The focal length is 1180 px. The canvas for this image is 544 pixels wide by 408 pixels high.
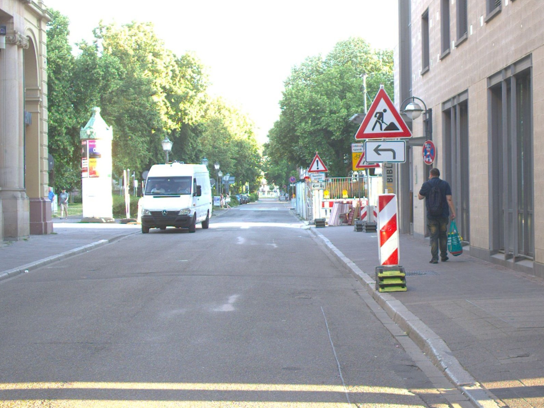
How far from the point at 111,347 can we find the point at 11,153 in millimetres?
22718

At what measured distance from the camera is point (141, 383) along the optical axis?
9349 millimetres

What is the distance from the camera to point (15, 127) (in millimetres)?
33173

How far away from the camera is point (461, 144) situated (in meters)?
27.6

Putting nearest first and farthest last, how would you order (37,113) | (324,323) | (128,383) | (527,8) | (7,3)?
(128,383) → (324,323) → (527,8) → (7,3) → (37,113)

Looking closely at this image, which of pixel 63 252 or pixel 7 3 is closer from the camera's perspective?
pixel 63 252

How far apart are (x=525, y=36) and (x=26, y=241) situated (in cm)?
1764

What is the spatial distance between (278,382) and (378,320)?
498 centimetres

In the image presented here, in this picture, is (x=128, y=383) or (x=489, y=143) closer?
(x=128, y=383)

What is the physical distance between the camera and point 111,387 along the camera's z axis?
916 cm

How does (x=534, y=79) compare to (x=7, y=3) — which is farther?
(x=7, y=3)

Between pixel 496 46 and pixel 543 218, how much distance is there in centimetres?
496

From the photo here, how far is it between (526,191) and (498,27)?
370cm

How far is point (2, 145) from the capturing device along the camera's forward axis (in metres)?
30.5

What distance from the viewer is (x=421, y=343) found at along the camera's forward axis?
12.1 metres

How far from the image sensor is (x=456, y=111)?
90.6 feet

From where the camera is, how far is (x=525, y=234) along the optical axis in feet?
63.9

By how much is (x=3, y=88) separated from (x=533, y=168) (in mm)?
15817

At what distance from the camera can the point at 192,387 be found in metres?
9.12

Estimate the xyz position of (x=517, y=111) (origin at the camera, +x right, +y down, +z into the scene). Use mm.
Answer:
(4220, -1589, 20199)

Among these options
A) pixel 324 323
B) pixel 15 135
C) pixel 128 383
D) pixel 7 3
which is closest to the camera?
pixel 128 383

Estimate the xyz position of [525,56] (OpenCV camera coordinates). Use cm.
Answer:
(417, -241, 1928)

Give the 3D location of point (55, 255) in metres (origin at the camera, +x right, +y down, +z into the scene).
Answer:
(-4.94, 1.17, 26.80)
